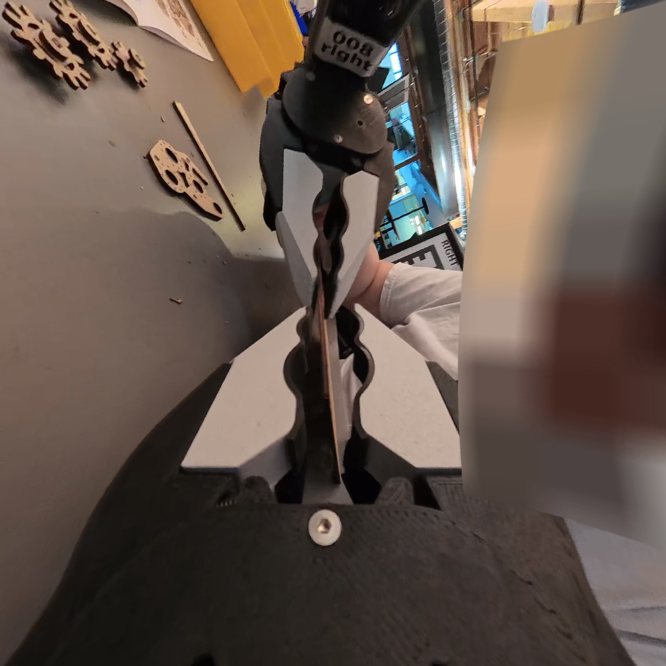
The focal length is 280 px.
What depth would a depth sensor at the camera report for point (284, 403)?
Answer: 0.080m
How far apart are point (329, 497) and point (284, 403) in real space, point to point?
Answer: 0.201m
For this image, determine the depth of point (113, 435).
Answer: 0.105m
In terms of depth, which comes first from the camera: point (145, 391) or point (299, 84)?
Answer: point (145, 391)
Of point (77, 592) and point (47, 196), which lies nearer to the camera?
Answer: point (77, 592)
